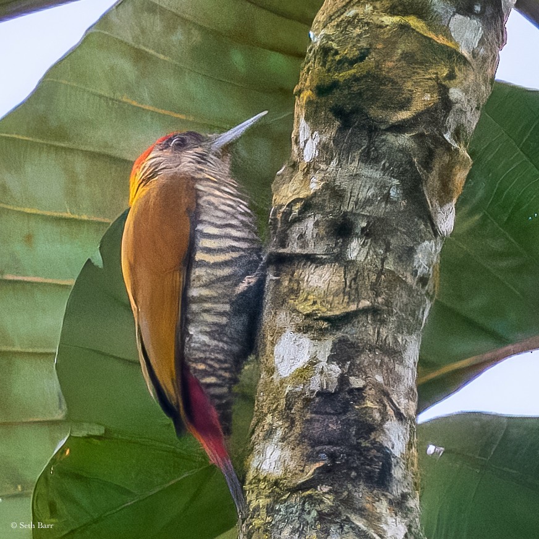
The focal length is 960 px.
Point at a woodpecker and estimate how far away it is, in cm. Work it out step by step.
Pixel: (193, 281)
Edge pixels: (183, 133), (239, 513)
Size in the image = √((239 − 183)² + (513 − 133)²) = 384 px
Real size ≈ 14.8 cm
Depth = focal length × real size / size in the image = 960 × 14.8 / 384 = 37.0 cm
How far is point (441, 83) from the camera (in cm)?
28.2
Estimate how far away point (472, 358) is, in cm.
37.1
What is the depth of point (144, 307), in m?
0.36
